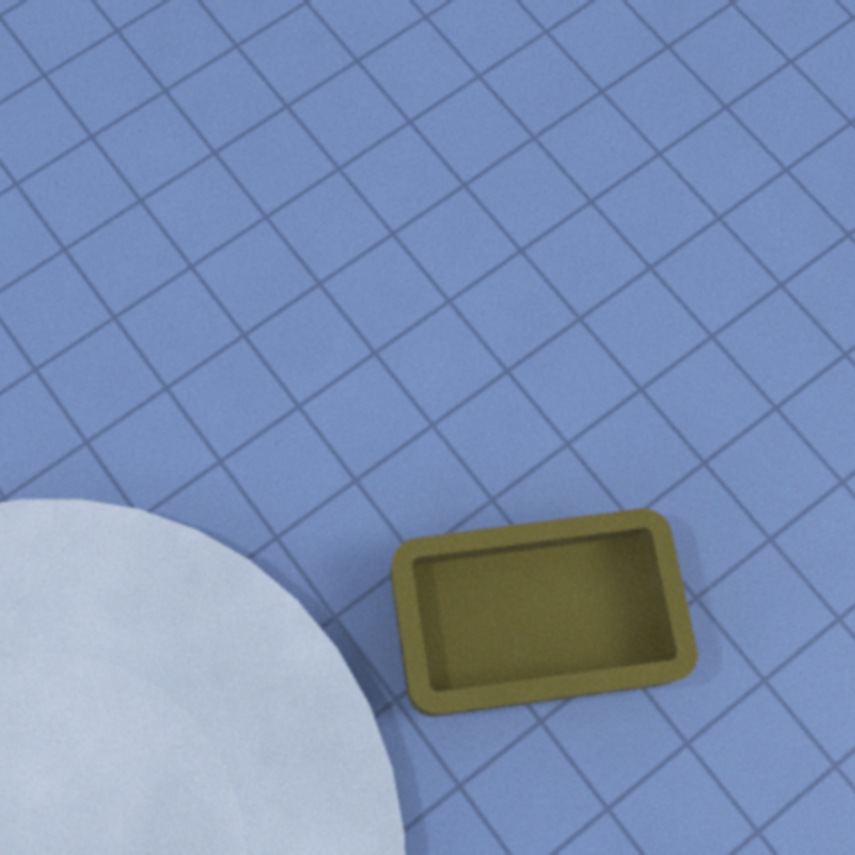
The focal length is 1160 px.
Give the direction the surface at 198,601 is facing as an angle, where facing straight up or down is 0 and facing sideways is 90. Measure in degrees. 10
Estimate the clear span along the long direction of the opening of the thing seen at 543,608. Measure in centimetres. 8.2
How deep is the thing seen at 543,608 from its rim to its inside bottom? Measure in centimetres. 1.5
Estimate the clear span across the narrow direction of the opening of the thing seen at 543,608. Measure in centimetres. 4.5
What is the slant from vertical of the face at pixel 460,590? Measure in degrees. 90
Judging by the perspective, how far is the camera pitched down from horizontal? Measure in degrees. 73
